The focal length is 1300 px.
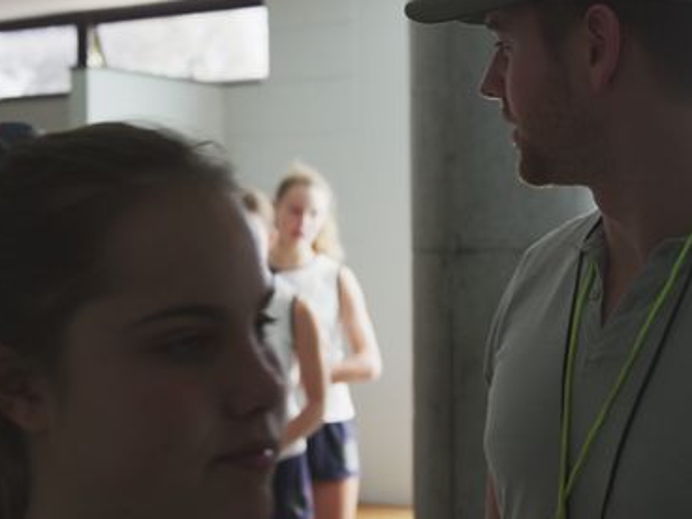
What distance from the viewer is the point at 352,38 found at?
231 inches

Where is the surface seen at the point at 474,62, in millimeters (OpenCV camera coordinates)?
(231, -354, 2352)

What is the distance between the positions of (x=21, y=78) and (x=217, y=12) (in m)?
1.34

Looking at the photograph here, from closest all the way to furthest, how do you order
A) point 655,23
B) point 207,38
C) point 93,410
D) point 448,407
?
point 93,410 < point 655,23 < point 448,407 < point 207,38

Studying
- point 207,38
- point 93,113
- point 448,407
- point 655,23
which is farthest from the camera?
point 207,38

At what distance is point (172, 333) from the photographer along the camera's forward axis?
0.83 metres

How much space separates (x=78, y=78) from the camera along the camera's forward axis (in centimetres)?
551

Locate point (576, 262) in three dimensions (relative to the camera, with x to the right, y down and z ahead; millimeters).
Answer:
(268, 3, 1531)

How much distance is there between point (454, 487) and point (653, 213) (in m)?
1.16

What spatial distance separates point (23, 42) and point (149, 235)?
21.7ft

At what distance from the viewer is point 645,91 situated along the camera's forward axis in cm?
140

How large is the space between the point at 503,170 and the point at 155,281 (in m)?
1.57

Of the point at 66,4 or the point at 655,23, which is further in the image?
the point at 66,4

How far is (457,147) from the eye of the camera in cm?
238

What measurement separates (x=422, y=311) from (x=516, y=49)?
110 cm

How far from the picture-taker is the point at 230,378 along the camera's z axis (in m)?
0.83

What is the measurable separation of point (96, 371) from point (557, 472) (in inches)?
28.1

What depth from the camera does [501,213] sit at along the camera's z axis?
2356 millimetres

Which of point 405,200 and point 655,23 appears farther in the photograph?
point 405,200

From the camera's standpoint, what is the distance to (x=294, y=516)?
12.4 feet

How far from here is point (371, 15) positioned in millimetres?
5808

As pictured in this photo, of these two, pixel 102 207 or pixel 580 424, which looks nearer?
pixel 102 207

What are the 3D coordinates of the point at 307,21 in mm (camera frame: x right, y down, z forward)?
(-178, -1097, 5994)
